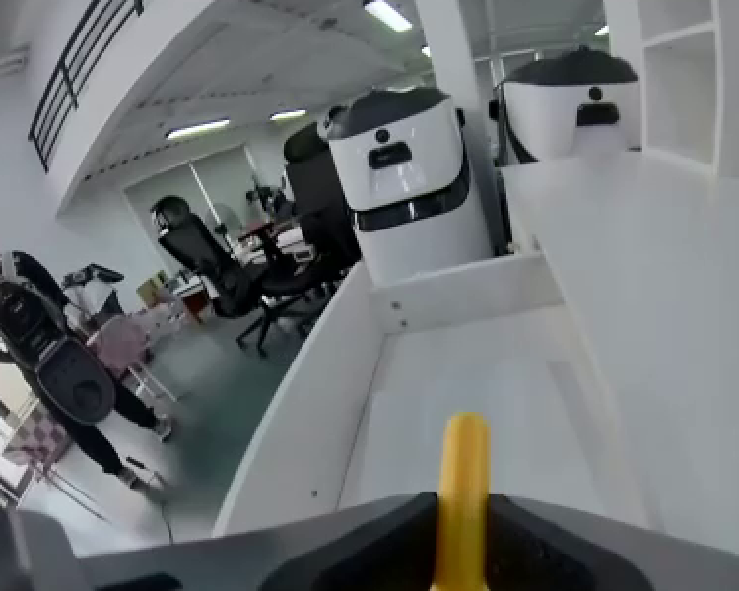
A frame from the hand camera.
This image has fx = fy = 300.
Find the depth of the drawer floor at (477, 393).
0.28m
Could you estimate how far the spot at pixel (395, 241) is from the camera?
1.30m
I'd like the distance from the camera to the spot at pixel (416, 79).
5.51m
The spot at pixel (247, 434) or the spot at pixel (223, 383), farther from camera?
The spot at pixel (223, 383)
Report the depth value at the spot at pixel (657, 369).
0.10m
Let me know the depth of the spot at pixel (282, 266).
1.95m
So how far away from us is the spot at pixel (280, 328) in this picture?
2.39m
